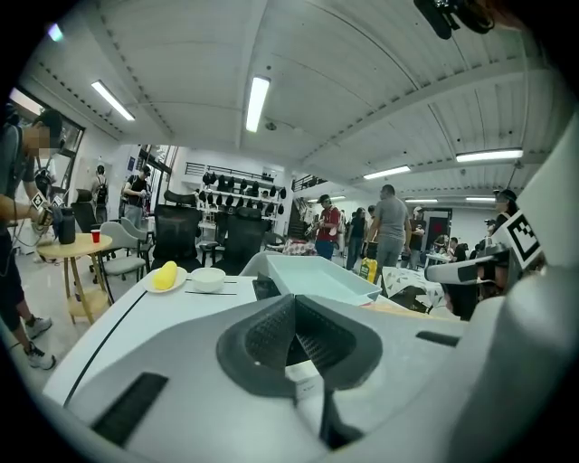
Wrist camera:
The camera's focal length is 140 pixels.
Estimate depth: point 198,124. About 218.5 cm from the camera.
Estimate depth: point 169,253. About 113.0 cm from the camera.
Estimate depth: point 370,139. About 217.5 cm from the camera.
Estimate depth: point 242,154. About 331.6 cm from the camera.
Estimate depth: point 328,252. About 234.5 cm from the camera.
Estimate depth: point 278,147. About 324.6 cm from the camera.
